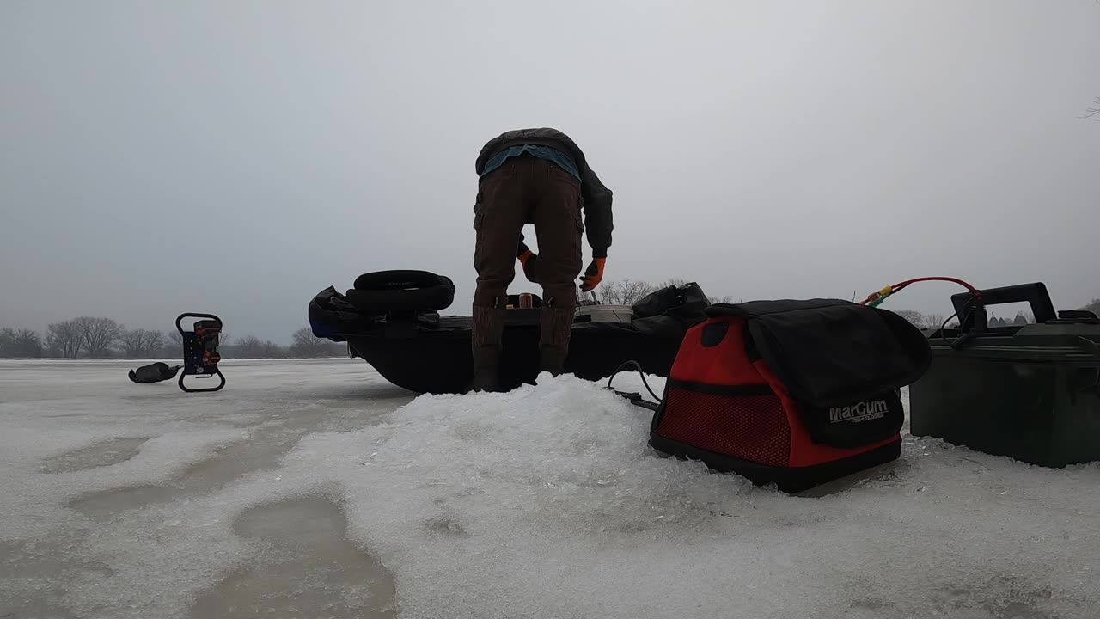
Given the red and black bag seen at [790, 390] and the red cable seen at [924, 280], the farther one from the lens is the red cable.
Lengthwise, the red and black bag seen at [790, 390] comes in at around 11.6 inches.
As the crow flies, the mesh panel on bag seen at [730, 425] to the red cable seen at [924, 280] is 15.1 inches.
